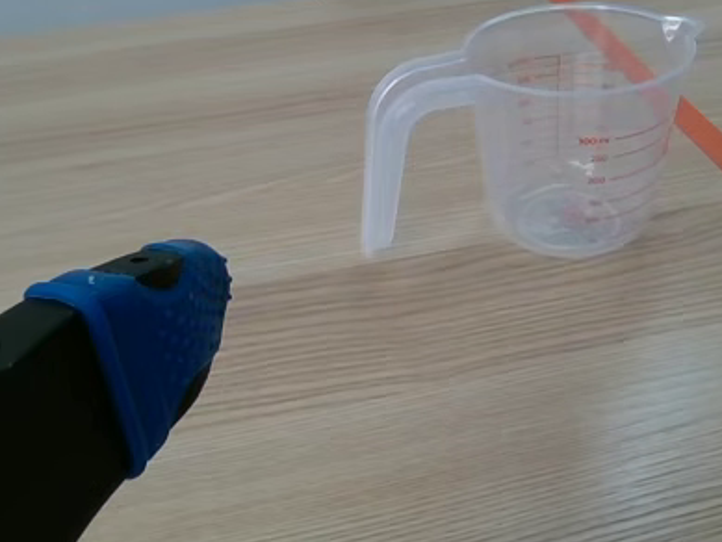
The camera is separated from point <247, 45> by fifty-six centimetres.
Measured from the camera, the closer of point <290, 43> and point <683, 192> is point <683, 192>.
Of the two, point <162, 503> and point <128, 377>, the farther is point <162, 503>.
Point <622, 58> sits thirty-one centimetres from the camera.
